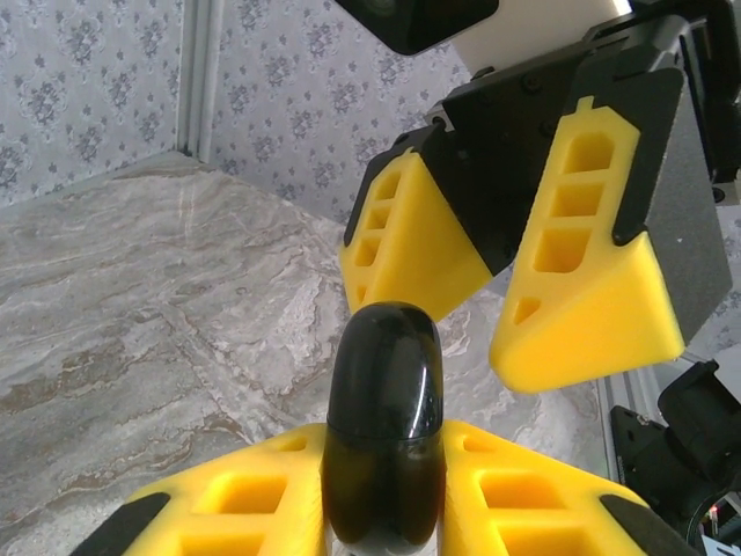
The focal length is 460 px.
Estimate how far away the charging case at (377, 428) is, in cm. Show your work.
Actual span ≈ 1.9 cm
Endpoints: (327, 428), (441, 428)
Span in pixels = 441 - 327 = 114 px
Depth = focal length × actual span / span in pixels = 460 × 1.9 / 114 = 7.7 cm
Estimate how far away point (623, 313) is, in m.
0.09
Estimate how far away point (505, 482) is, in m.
0.07
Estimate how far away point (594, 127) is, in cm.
9.9
